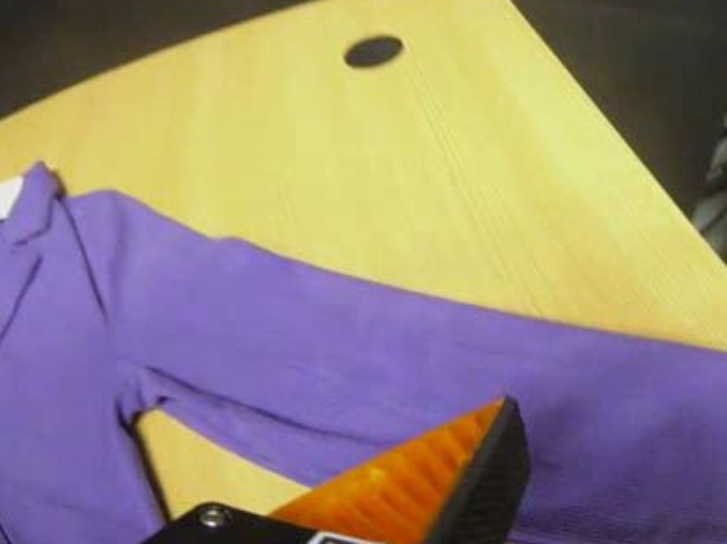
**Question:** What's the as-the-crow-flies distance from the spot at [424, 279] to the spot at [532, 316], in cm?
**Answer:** 6.6 centimetres.

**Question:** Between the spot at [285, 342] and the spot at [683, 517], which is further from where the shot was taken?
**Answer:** The spot at [285, 342].

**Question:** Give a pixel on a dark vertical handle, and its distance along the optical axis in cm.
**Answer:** The camera can't see the dark vertical handle from here.

